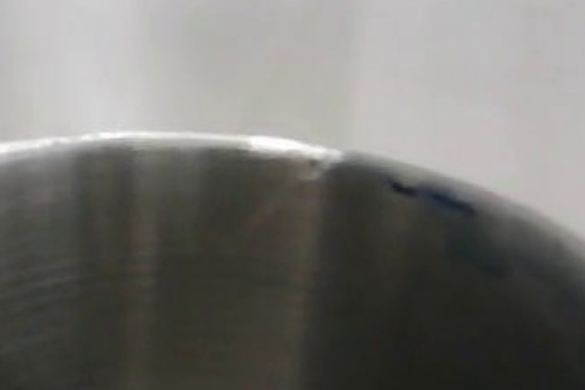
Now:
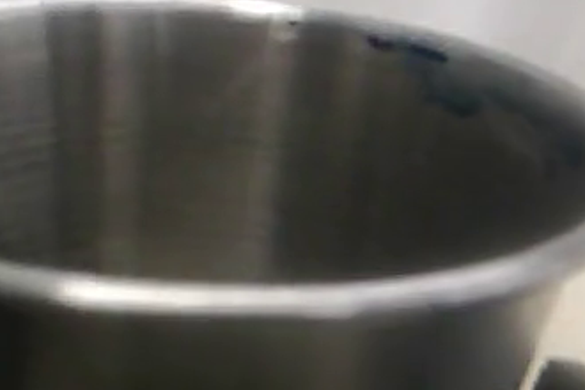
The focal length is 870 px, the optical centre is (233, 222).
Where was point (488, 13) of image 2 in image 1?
out of view
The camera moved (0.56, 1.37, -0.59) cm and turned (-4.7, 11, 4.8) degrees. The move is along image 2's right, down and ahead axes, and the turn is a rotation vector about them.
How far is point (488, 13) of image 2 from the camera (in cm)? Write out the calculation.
Match in image 1: out of view, so can't triangulate
Estimated depth: about 41.4 cm
